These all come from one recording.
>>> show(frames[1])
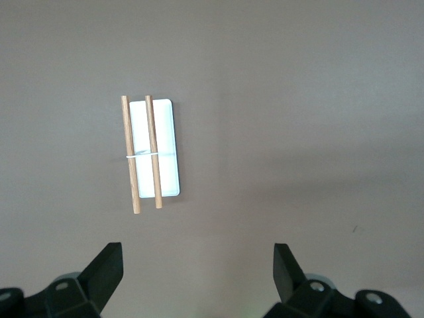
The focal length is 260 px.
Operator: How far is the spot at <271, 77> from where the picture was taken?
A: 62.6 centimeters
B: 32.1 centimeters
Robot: A: 62.6 centimeters
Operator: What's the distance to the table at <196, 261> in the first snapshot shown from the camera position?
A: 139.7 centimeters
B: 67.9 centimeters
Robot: B: 67.9 centimeters
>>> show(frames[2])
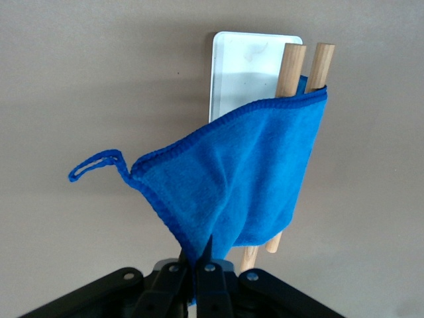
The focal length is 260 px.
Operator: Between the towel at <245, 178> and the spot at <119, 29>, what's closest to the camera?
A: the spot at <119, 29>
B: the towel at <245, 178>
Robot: B: the towel at <245, 178>
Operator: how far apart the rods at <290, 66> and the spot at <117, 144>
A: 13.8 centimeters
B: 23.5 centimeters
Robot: B: 23.5 centimeters
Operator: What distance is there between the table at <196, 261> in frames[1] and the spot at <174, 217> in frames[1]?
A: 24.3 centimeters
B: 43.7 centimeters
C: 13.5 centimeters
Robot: C: 13.5 centimeters
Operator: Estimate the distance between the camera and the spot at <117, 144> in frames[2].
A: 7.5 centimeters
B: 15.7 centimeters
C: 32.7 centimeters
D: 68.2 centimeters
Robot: C: 32.7 centimeters
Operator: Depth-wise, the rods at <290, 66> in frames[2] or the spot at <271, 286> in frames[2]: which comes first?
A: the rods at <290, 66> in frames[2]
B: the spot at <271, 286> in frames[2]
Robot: B: the spot at <271, 286> in frames[2]
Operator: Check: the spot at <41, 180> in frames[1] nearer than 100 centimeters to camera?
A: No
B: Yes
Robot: B: Yes
